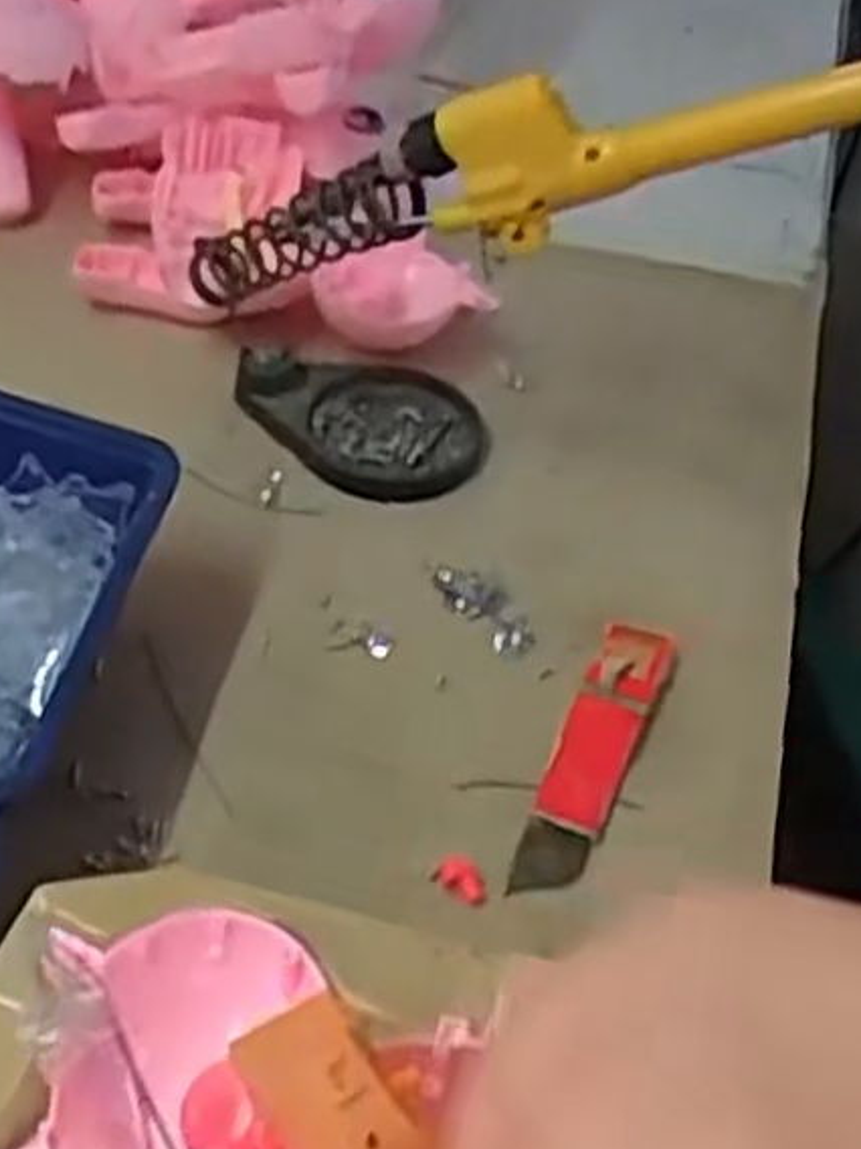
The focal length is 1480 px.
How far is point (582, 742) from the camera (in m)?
0.436
